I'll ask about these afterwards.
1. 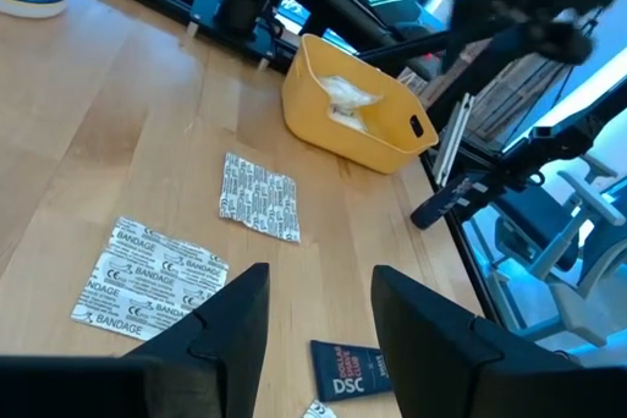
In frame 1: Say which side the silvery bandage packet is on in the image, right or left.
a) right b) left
b
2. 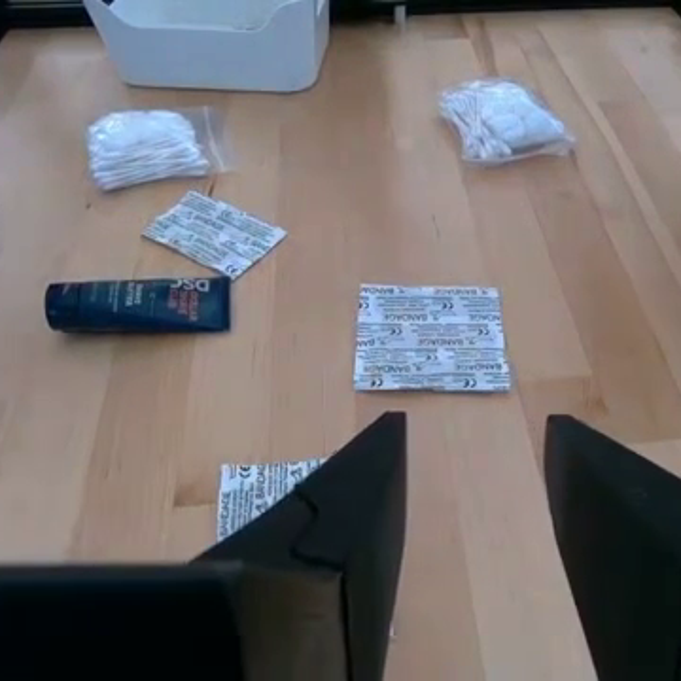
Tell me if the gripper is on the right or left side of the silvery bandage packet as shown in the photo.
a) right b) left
a
